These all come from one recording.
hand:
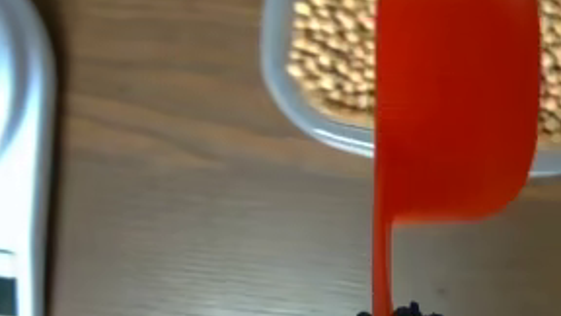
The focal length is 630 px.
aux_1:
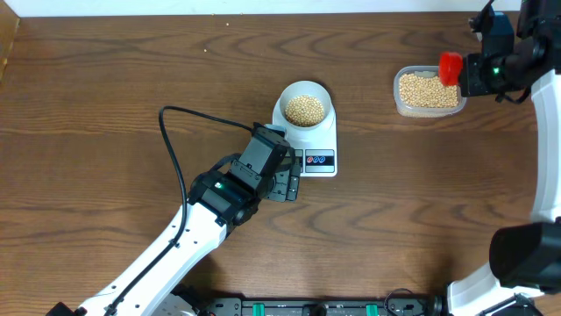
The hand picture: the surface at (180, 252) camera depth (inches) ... 14.3
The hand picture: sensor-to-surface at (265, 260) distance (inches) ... 13.8
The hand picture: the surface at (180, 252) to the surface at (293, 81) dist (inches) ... 5.4
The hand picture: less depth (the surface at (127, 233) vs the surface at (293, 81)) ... surface at (293, 81)
